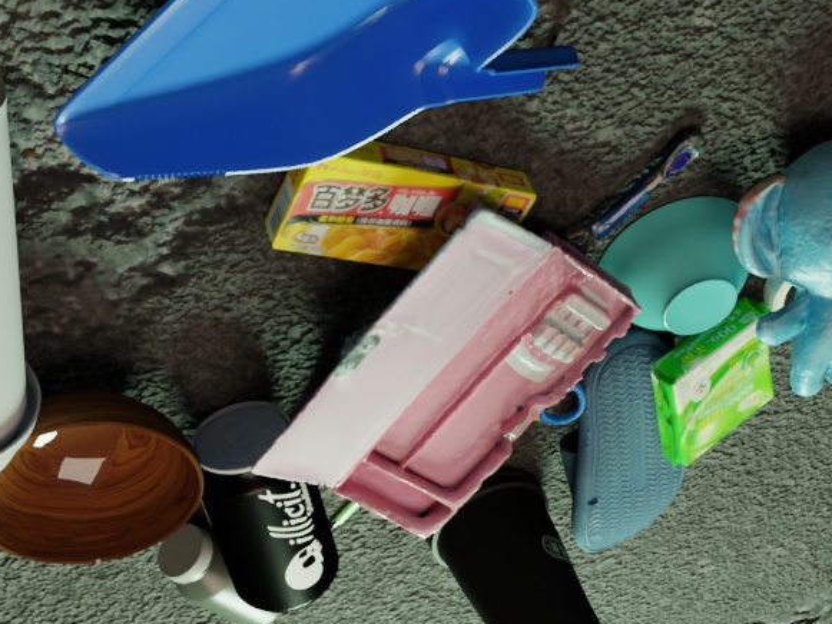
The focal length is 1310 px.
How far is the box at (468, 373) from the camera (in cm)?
86.4
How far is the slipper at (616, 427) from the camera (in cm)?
103.0
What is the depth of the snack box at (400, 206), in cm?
80.0
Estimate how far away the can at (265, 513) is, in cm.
93.1
